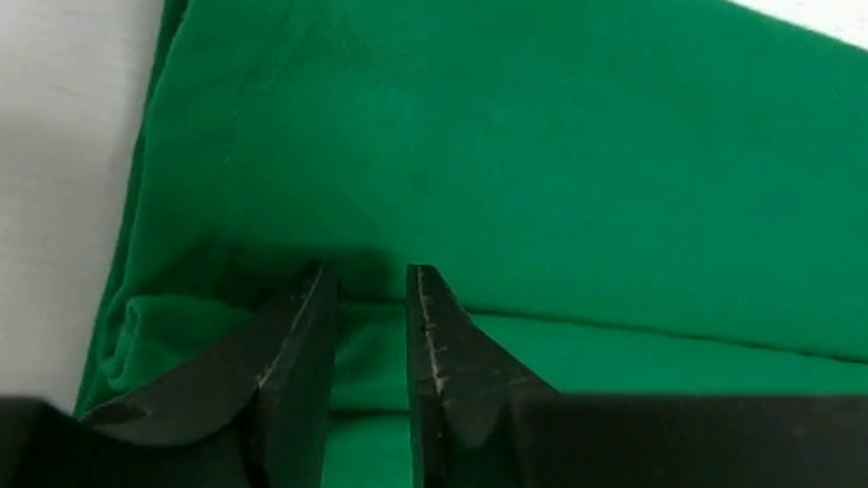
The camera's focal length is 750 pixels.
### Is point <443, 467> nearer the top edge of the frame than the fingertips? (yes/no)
No.

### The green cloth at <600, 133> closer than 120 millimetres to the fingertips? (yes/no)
Yes.

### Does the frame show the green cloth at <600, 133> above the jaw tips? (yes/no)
Yes.

